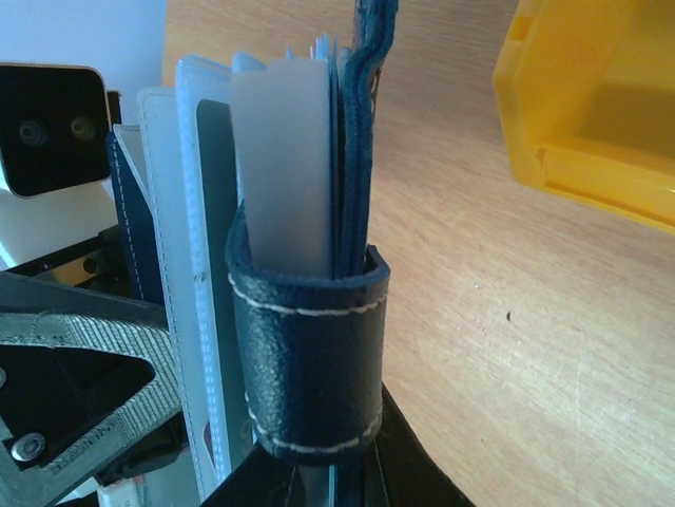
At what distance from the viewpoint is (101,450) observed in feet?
0.359

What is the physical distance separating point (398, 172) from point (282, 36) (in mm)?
162

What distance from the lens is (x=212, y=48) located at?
413 millimetres

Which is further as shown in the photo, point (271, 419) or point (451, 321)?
point (451, 321)

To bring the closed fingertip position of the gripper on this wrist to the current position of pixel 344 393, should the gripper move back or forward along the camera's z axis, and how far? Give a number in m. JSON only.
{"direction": "back", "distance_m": 0.037}

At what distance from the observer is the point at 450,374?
267 mm

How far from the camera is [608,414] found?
0.204 meters

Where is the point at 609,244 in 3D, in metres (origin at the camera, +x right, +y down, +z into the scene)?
(0.129, -0.003, 0.194)

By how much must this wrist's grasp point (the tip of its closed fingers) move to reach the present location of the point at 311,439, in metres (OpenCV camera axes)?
(-0.004, -0.007, -0.037)

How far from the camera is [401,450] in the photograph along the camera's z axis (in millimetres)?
61

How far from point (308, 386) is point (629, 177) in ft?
0.498

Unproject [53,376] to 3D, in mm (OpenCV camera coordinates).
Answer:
(-79, 35, 115)

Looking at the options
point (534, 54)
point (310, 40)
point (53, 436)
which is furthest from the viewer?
point (310, 40)

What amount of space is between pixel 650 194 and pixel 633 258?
5.1cm

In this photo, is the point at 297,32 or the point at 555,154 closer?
the point at 555,154

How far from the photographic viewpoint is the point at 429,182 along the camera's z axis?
258 mm

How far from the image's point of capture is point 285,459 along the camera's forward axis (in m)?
0.058

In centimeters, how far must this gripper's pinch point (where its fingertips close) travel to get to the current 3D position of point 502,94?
12.2

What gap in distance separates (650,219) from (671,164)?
2.1 cm

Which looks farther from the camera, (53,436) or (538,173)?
(538,173)

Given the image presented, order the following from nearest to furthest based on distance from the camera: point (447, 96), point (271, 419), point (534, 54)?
point (271, 419)
point (534, 54)
point (447, 96)

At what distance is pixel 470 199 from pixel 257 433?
0.679 ft

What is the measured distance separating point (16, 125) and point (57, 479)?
11.3 cm

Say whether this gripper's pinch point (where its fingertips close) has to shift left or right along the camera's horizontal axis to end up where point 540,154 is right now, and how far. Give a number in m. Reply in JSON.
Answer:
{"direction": "right", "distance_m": 0.083}

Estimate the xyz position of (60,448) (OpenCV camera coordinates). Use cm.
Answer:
(-7.5, 5.4, 11.2)

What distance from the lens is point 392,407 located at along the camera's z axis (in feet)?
0.249

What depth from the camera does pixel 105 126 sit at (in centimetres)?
15.9
